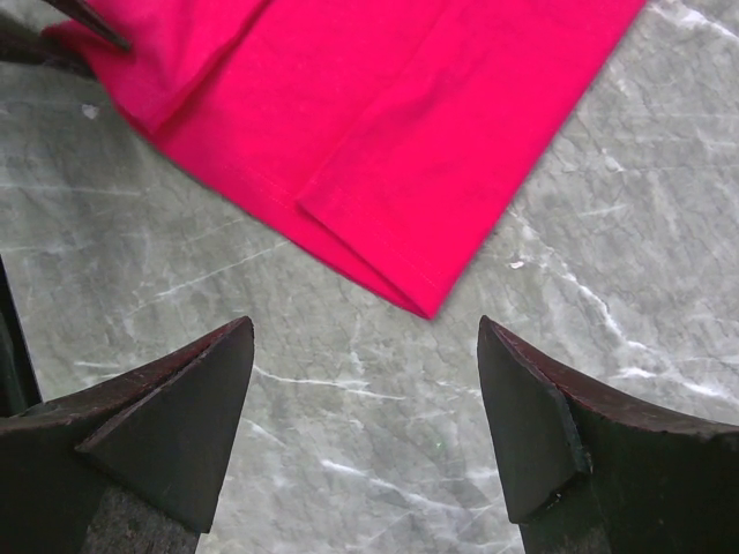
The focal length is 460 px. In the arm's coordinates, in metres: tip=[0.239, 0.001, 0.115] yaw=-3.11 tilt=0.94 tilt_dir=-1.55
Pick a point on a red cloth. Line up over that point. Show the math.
Red cloth: pixel (378, 127)
Where the gripper would land: (367, 320)
Offset right in the image ≈ 0.006 m
Offset up in the image ≈ 0.110 m
Image right, in the arm's axes = (cos(yaw), sin(yaw)) = (cos(-3.11), sin(-3.11)) = (-1.000, -0.032)
Image up, in the arm's axes = (-sin(yaw), cos(yaw)) = (0.032, -1.000)
Move = offset right * image right + offset up * image up = 0.006 * (-1.000, -0.032) + 0.110 * (0.032, -1.000) = (-0.002, -0.110) m
Target = tip + move = (0.239, 0.001) + (-0.002, -0.110) = (0.237, -0.109) m
Length of the move = sqrt((-0.002)^2 + (-0.110)^2) = 0.110 m
Lined up to begin with (within 0.02 m)? 0.110 >= 0.02, so no
